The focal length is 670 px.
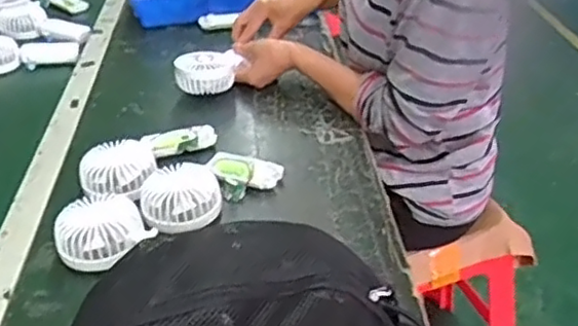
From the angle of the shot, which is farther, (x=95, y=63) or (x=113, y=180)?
(x=95, y=63)

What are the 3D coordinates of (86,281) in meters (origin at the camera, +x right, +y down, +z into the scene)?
(-0.205, 0.120, 0.695)

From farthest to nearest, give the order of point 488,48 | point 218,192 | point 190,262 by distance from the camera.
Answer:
1. point 488,48
2. point 218,192
3. point 190,262

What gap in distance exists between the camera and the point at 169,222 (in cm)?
72.9

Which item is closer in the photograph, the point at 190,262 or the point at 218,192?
the point at 190,262

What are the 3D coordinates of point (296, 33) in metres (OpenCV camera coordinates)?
(0.014, -0.241, 1.238)

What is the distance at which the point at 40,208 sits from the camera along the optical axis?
78.4 cm

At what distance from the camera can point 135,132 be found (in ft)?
3.035

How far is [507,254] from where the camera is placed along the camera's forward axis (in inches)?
42.67

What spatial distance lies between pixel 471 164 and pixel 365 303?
1.481 ft

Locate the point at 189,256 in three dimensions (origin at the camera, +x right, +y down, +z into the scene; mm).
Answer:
(-88, 83, 603)

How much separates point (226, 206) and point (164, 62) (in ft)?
1.328

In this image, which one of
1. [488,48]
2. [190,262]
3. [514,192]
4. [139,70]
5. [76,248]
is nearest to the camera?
[190,262]

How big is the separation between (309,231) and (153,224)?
19.3cm

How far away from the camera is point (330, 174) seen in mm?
826

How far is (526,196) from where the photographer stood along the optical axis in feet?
6.517

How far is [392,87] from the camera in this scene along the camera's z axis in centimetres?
85.3

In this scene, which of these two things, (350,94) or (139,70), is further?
(139,70)

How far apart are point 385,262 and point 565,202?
149.5cm

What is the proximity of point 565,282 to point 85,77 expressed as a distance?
1.286m

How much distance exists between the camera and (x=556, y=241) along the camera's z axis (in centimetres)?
171.5

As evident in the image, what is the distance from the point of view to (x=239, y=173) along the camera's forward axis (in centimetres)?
80.5

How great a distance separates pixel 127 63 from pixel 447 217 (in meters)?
0.569
